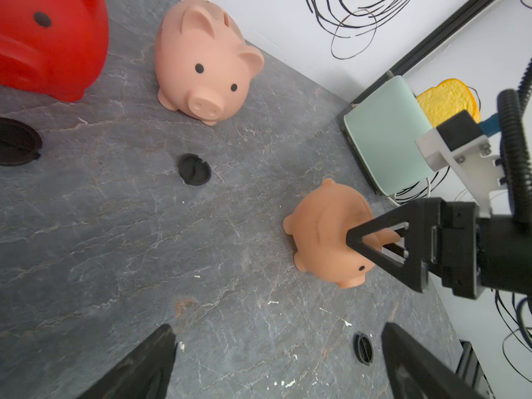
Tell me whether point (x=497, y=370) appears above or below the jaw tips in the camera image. Below.
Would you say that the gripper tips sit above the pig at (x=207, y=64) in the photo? No.
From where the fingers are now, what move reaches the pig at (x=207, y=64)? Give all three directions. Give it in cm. Left by 6.6 cm; up by 10.1 cm; forward by 18.0 cm.
